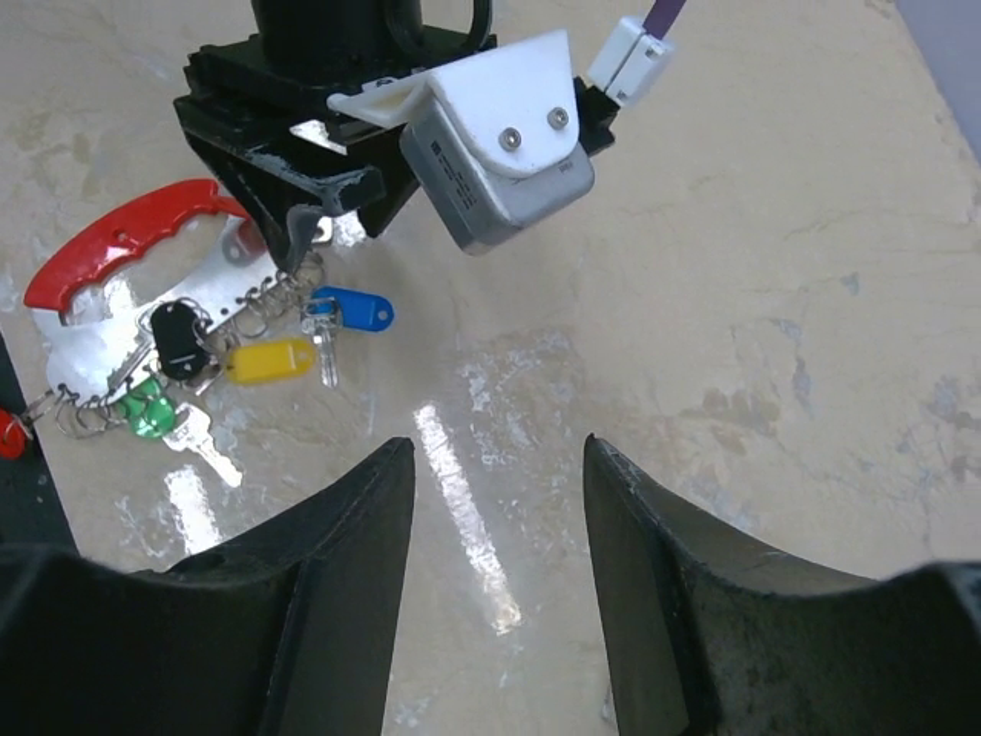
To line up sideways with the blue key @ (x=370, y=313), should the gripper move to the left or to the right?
left

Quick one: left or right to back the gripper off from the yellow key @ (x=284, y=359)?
right

